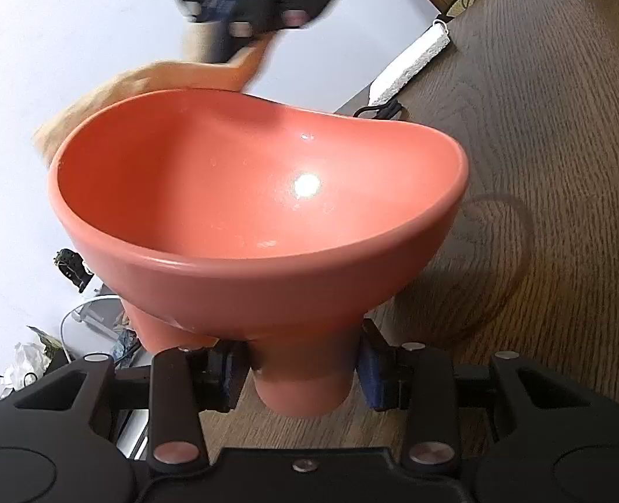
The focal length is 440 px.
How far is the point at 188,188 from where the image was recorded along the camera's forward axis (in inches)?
7.20

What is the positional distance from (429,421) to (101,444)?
0.06m

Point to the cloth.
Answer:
[144, 84]

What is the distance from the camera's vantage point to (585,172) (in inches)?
6.53

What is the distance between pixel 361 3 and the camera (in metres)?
1.13

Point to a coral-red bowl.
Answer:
[260, 212]

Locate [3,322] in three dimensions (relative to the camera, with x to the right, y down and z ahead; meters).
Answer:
(-0.526, 0.130, 0.608)

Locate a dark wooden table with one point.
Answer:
[615,188]

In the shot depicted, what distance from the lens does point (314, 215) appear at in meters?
0.19

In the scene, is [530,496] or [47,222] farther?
[47,222]

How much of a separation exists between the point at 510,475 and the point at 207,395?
76mm

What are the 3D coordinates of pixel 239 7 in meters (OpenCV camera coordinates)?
(-0.029, -0.099, 0.155)

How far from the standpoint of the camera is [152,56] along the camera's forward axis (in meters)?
0.81

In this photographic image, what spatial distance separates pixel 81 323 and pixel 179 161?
56.3cm

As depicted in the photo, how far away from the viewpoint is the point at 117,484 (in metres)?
0.05

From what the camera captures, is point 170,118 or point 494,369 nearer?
point 494,369

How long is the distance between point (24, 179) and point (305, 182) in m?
0.71

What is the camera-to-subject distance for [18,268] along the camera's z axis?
63.7 centimetres

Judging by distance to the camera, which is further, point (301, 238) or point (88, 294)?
point (88, 294)

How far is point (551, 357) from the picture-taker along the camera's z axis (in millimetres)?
129
